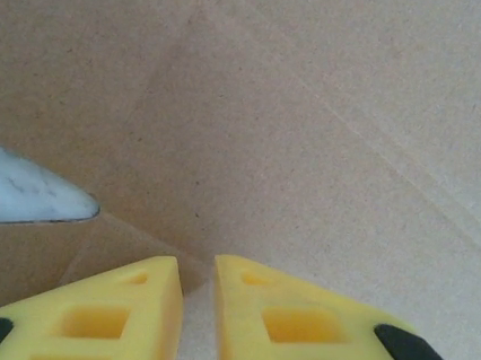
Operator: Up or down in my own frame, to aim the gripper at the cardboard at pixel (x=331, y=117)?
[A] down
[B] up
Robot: [B]
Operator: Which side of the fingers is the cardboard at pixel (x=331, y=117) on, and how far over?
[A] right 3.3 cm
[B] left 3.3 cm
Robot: [A]
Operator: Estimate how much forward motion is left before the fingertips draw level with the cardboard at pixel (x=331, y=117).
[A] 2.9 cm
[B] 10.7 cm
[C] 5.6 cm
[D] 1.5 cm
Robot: [A]
